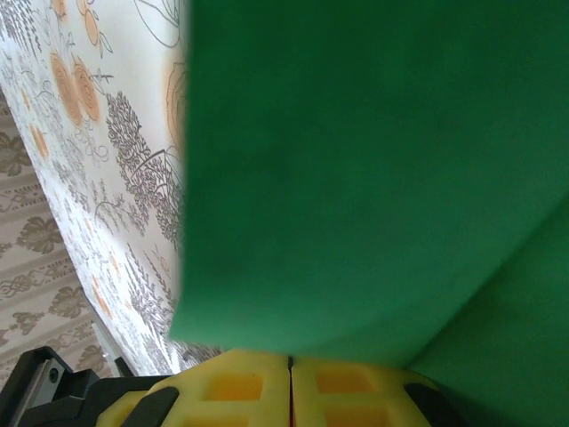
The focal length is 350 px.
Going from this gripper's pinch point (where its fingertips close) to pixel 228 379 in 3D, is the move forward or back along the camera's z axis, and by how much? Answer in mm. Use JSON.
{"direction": "back", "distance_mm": 24}

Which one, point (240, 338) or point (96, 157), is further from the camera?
point (96, 157)

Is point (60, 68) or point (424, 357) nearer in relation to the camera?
point (424, 357)

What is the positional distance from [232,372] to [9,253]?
26.13 inches

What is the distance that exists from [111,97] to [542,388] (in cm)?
15.9

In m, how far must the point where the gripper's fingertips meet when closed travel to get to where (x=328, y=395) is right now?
0.034

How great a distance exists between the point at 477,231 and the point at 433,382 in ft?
0.108

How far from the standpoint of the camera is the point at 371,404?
0.057 m

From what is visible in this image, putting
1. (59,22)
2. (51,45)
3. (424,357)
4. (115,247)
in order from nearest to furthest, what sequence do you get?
1. (424,357)
2. (59,22)
3. (51,45)
4. (115,247)

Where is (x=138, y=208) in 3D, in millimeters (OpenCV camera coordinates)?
(-72, -2, 168)

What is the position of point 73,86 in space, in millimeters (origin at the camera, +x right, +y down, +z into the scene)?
(-111, -66, 179)

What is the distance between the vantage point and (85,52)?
5.71 inches

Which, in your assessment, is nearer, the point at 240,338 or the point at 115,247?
the point at 240,338

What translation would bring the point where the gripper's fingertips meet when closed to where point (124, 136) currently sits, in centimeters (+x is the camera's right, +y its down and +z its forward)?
(-7.0, -6.8, 5.3)

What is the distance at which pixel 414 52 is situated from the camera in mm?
44

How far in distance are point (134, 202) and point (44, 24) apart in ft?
0.351

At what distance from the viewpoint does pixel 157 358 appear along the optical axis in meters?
0.272

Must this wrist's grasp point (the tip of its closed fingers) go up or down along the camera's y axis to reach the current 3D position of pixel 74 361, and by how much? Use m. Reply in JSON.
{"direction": "down", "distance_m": 0.255}

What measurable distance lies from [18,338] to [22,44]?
1.872 feet

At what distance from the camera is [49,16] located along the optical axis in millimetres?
167

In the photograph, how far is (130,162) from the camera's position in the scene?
15.2 centimetres

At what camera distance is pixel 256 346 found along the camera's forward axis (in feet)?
0.226

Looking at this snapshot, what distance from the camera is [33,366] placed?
0.472 ft

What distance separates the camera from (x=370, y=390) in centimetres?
6.4

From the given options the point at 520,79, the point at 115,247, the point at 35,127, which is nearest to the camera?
the point at 520,79

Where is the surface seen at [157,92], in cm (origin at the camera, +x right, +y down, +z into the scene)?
(-4.0, -3.8, 10.7)

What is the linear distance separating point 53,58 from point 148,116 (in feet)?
0.386
